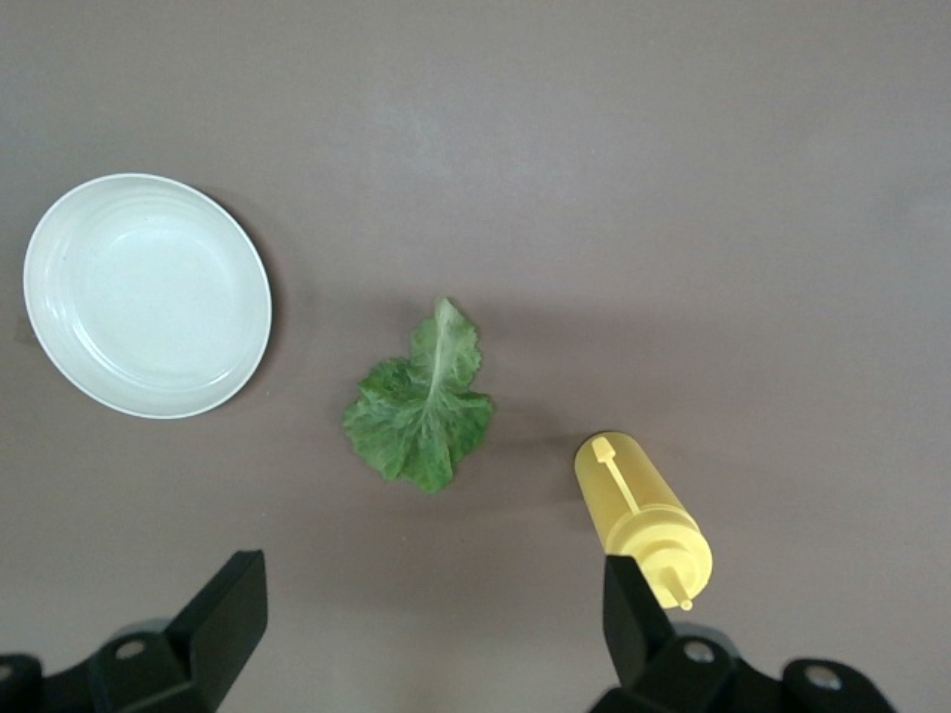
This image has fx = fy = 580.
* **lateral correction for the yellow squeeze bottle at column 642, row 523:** right
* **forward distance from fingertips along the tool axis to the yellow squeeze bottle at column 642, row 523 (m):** 0.189
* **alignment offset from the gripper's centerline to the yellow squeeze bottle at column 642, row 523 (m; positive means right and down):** 0.115, 0.066
